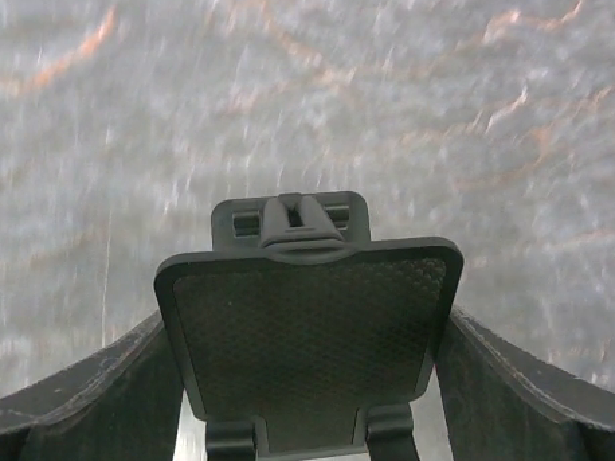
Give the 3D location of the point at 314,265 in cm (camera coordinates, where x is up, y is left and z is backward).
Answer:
(-0.8, -0.2, -11.6)

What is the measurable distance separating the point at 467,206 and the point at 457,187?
0.014 m

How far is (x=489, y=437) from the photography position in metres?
0.100

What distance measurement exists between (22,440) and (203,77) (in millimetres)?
309

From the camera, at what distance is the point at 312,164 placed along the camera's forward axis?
0.327 meters

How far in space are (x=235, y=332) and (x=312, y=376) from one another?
0.028 meters

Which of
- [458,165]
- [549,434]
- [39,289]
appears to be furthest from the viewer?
[458,165]

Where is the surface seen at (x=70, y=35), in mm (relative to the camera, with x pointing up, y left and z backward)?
(130, 158, -353)

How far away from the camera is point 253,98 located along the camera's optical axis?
34.0 centimetres

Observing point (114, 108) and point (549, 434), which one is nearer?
point (549, 434)

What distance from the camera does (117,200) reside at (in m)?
0.318

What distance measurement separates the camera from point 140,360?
10.5cm

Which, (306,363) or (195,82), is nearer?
(306,363)

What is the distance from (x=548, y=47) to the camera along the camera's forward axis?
1.168 ft

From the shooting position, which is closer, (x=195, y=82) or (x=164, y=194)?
(x=164, y=194)

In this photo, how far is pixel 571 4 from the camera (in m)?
0.367

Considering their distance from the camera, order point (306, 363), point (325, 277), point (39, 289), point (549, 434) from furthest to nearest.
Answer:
point (39, 289)
point (306, 363)
point (325, 277)
point (549, 434)

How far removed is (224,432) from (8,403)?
0.264 feet

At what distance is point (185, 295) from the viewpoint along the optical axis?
0.391ft

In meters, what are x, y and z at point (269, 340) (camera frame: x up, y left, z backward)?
(-0.028, 0.010, -0.132)

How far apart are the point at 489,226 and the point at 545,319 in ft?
0.207

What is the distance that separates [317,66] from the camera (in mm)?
348

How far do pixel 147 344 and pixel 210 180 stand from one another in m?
0.220
